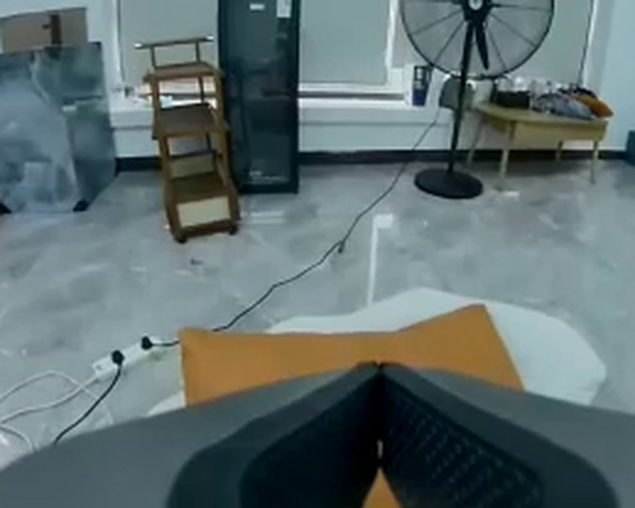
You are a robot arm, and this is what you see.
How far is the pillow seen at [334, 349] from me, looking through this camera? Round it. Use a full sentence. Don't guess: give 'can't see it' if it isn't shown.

The pillow seen at [334, 349] lies at roughly 58 centimeters from the camera.

